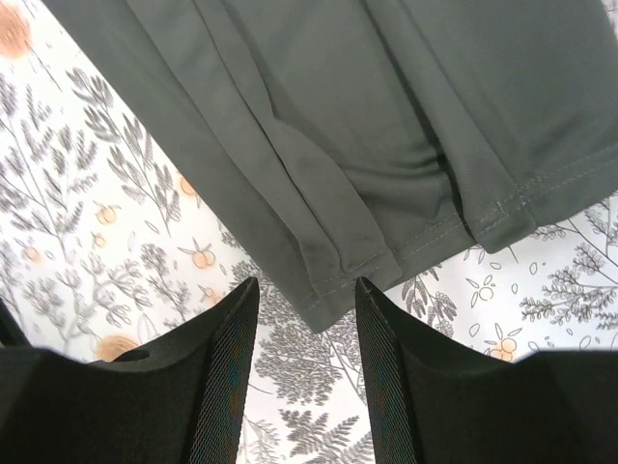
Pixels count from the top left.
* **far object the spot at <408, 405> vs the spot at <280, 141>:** spot at <280, 141>
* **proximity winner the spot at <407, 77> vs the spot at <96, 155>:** spot at <407, 77>
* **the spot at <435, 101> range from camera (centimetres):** 17.9
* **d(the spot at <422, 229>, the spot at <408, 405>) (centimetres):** 15.9
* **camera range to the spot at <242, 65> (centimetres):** 20.4
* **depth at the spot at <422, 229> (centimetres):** 21.5
